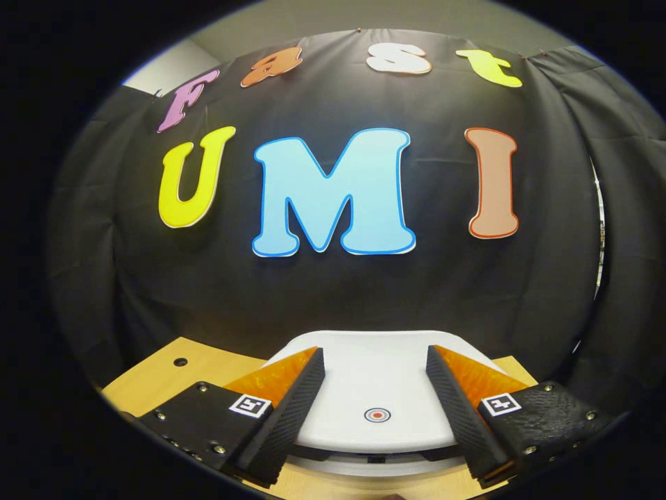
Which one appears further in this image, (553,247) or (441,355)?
(553,247)

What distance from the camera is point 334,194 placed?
0.433 meters

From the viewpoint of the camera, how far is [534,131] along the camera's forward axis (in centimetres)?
32.8

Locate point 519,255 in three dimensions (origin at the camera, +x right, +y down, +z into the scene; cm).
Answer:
(47.2, 1.1, 41.3)

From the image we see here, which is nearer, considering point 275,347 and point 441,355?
point 441,355

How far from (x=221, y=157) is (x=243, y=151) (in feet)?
0.236

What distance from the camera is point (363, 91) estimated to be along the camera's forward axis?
41.1cm

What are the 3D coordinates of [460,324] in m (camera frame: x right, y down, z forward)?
(0.322, 0.220, 0.466)

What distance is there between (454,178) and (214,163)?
0.585 metres

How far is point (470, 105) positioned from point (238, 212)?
0.653m

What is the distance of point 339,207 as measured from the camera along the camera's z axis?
1.425 ft

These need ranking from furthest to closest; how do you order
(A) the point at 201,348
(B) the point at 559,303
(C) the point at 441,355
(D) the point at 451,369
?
(A) the point at 201,348, (B) the point at 559,303, (C) the point at 441,355, (D) the point at 451,369

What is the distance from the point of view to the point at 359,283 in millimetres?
466

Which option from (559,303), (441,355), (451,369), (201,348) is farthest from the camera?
(201,348)

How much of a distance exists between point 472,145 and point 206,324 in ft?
2.995

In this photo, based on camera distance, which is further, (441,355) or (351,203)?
(351,203)

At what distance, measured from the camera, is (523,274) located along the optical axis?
1.370ft

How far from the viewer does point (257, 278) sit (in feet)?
1.661

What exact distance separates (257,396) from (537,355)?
80.7 centimetres

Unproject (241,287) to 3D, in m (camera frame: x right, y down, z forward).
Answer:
(-0.237, 0.102, 0.520)

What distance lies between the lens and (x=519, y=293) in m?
0.426

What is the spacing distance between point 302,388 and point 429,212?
1.383 ft

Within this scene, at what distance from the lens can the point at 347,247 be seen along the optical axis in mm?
445
